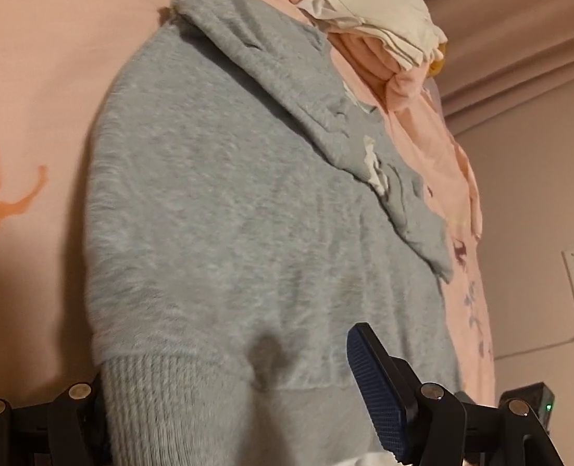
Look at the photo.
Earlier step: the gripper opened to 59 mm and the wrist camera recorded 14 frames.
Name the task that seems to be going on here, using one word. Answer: Folding
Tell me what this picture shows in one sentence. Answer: A grey knit garment is spread over a peach-coloured patterned cloth, with black gripper fingers at the bottom edge and some bunched light-coloured fabric near the top.
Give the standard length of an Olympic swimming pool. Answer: An Olympic swimming pool is 50 metres long.
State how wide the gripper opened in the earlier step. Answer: The gripper opened to 59 mm.
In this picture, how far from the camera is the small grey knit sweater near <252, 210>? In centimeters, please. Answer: Approx. 16.6 cm
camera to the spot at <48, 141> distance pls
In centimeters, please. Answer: Approx. 9.5 cm
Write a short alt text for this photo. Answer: A grey garment with a ribbed hem lies on peach-coloured fabric in front of a black gripper.
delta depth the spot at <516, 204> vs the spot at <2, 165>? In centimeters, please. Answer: Approx. 117.9 cm
